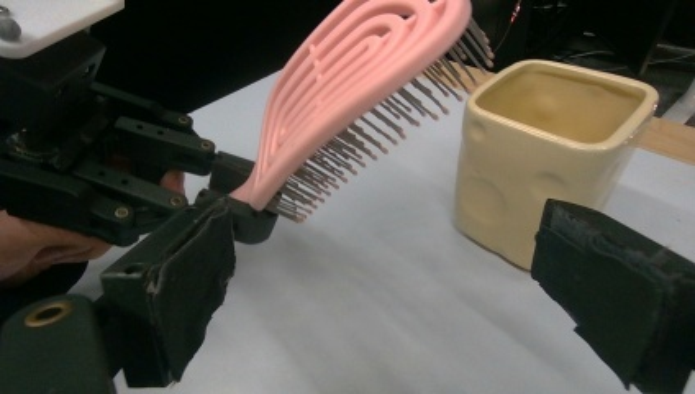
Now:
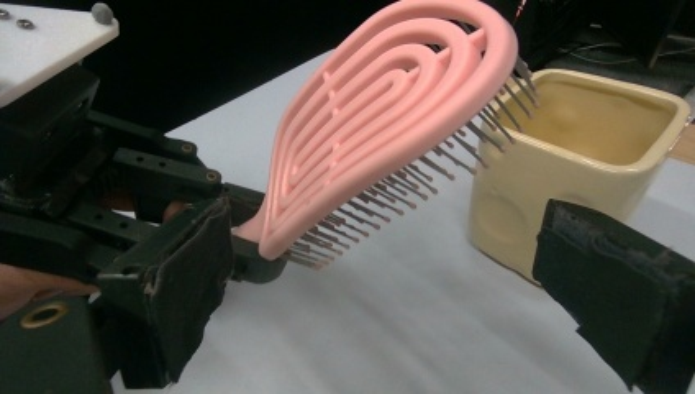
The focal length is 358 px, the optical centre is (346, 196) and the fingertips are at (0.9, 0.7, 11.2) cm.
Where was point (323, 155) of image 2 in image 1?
[308, 112]
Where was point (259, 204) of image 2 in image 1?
[250, 170]
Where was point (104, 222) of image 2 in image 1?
[106, 178]
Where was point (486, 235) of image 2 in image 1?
[469, 218]
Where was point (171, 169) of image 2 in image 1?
[168, 137]
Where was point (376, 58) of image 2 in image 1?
[355, 28]
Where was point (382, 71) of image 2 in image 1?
[360, 38]
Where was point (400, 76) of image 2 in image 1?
[375, 40]
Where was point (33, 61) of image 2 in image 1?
[50, 21]
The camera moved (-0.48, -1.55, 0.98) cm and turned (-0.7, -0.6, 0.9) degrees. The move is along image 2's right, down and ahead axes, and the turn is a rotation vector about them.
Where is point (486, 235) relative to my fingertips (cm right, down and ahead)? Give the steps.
Same point in image 1: (469, 218)
Lens distortion: small
Without the rotation = (469, 218) rotated by (0.7, 0.6, -0.9) degrees = (473, 212)
Disparity in y = 212 - 235 = -23 px
Pixels from centre = 212 - 196 = 16 px
Depth = (focal length × move down - pixels from centre × move ahead) / disparity = (358 × (-1.55) - 16 × 0.98) / (-23) = (-554.9 - 15.68) / (-23) = -570.58 / (-23) = 24.8 cm
Right of the camera = (x - centre x) × depth / focal length = (486 - 346) × 24.8 / 358 = 9.7 cm
Down from the camera = (y - centre y) × depth / focal length = (235 - 196) × 24.8 / 358 = 2.7 cm
Offset = (right, down, depth) - fingertips = (9.7, 2.7, 24.8) - (0.9, 0.7, 11.2) = (8.8, 2.0, 13.6) cm
Between the fingers? no
